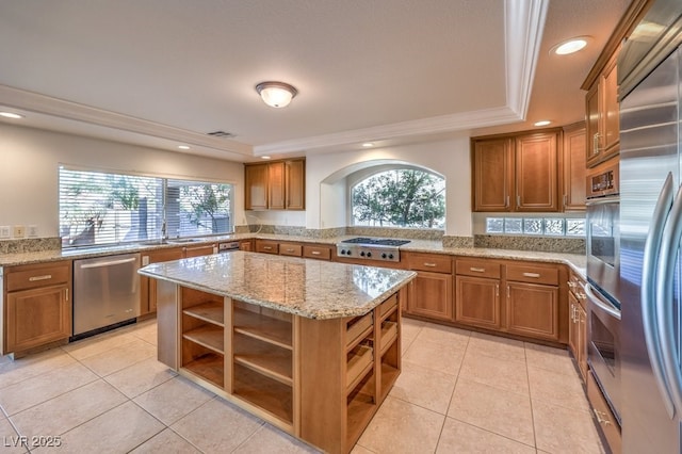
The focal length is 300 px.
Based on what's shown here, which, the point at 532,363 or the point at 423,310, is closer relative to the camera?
the point at 532,363

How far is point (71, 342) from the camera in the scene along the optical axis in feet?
10.1

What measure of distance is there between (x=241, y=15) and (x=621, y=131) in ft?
5.99

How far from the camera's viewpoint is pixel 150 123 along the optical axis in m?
3.36

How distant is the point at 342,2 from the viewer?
58.0 inches

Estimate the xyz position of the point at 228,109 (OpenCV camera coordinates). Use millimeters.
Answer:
(-1112, -1165, 2986)

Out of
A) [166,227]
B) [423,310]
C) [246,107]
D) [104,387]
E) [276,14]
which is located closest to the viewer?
[276,14]

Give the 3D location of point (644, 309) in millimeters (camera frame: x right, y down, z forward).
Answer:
(813, 222, 810)

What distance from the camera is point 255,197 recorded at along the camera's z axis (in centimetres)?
543

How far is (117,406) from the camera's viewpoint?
206cm

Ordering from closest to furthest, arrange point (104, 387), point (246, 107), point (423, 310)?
point (104, 387)
point (246, 107)
point (423, 310)

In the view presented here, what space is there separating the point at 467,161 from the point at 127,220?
14.5ft

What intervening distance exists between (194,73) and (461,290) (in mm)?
3226

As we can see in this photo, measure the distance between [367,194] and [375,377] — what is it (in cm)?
345

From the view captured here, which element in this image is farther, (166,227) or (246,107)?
(166,227)

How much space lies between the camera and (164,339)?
8.05 ft

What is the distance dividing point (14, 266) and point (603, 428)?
176 inches

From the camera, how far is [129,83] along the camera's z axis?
93.0 inches

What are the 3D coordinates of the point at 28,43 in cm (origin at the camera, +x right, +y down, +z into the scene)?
(-187, -110, 181)

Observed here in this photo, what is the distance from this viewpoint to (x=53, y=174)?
11.0ft

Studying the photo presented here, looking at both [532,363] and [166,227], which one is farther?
[166,227]

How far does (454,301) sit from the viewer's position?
11.1 feet

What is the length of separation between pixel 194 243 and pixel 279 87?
8.77 feet
